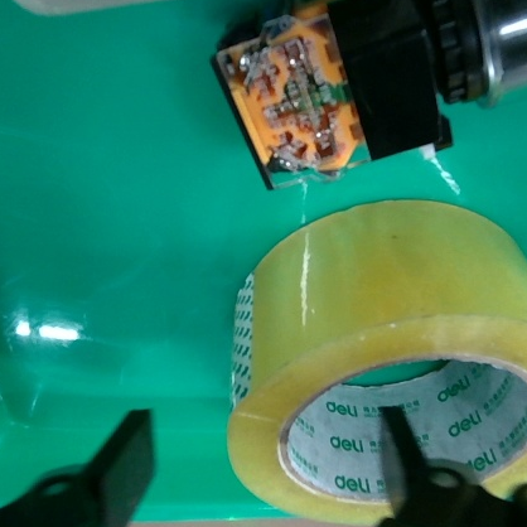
Query: Looking at the image, is the green tray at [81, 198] situated on the gripper's left or right?
Result: Left
Query: lateral offset of the tape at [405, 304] from the end effector's fingertips.
Result: Right: 0.037 m
